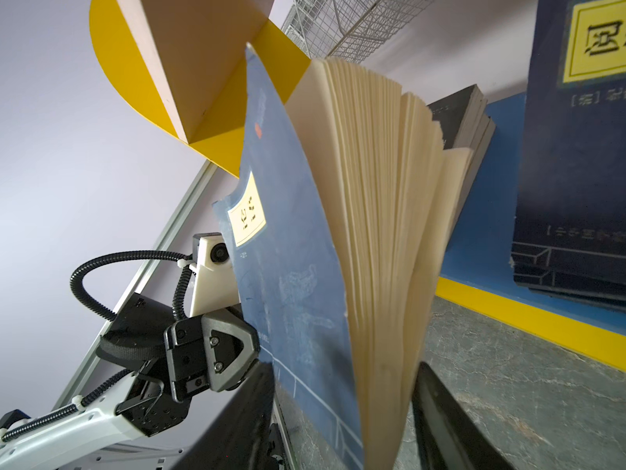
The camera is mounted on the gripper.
end-effector offset to the top navy book near column 615, row 183: right 5.2 inches, then up 1.9 inches, then forward 2.3 inches
the yellow label near column 625, row 35 forward distance from tips along the gripper's pointing direction: 3.0 inches
in-plane offset from the gripper axis to the yellow label near column 625, row 35: right 5.0 inches, then up 4.2 inches
